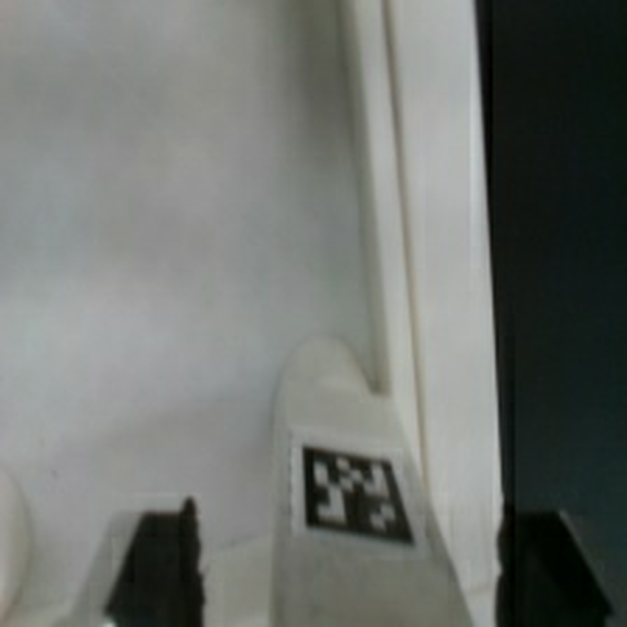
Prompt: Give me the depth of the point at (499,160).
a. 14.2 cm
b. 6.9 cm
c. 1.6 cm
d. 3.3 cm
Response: a

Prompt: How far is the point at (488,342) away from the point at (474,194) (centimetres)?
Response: 2.3 cm

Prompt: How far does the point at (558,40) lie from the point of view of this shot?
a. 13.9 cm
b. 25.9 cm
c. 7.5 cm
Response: a

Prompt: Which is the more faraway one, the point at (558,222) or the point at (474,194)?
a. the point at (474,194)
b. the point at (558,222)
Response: b

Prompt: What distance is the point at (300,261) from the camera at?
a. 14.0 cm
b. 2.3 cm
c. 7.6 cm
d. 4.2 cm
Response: a

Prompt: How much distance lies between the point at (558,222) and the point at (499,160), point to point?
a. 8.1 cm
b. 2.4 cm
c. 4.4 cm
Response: b

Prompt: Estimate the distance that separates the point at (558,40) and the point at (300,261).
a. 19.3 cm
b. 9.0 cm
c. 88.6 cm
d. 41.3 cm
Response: b

